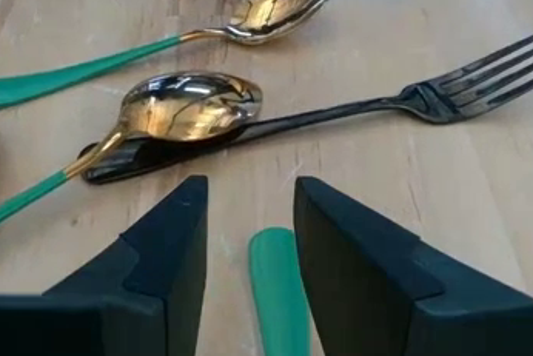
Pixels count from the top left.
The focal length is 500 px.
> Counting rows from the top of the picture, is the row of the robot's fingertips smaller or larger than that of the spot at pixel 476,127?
larger
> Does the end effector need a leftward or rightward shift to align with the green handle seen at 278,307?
right
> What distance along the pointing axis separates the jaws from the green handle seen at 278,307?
approximately 32 mm
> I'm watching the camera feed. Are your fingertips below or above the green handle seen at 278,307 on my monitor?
above
